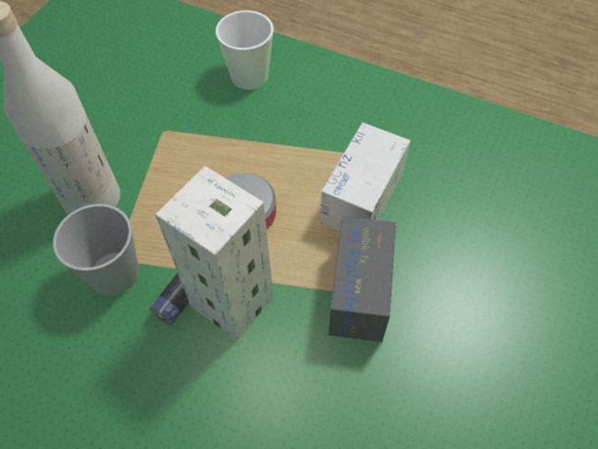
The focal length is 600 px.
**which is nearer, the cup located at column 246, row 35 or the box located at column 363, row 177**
The box.

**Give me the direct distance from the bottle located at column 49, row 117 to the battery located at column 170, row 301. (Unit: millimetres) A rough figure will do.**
239 millimeters.

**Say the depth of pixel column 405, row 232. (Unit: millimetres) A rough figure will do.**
778 millimeters.

